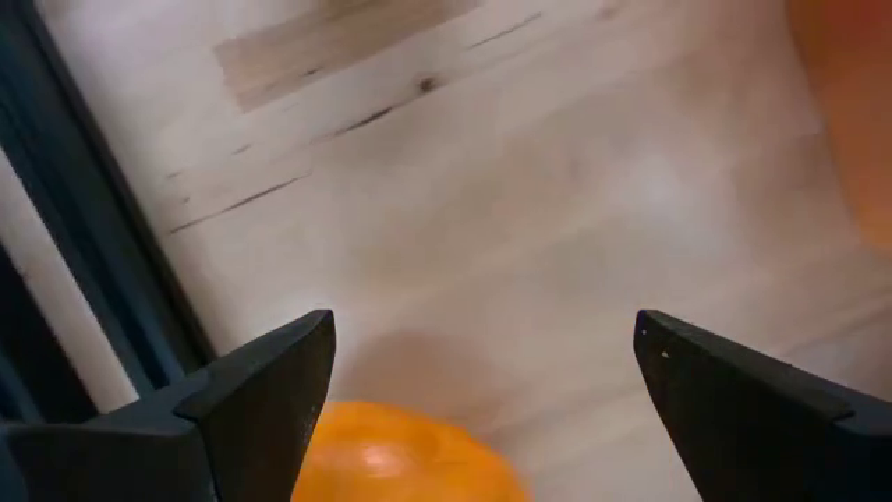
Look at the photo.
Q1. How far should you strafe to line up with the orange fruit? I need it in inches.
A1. 1.3 to the left

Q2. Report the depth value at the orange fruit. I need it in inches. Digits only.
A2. 6.1

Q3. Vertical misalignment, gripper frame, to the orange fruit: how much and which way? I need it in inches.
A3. 2.5 down

